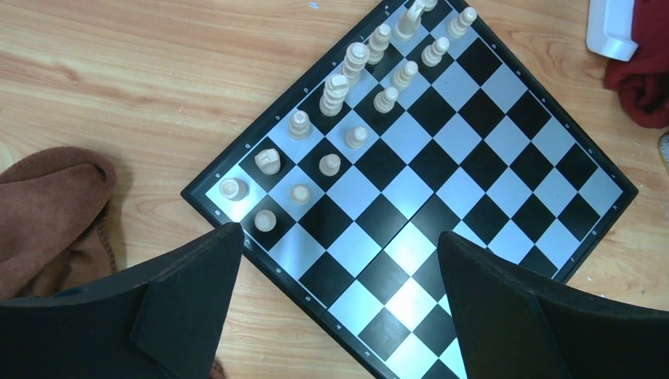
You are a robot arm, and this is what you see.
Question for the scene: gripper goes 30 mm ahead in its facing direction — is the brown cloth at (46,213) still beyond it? yes
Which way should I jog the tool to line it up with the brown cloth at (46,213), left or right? left
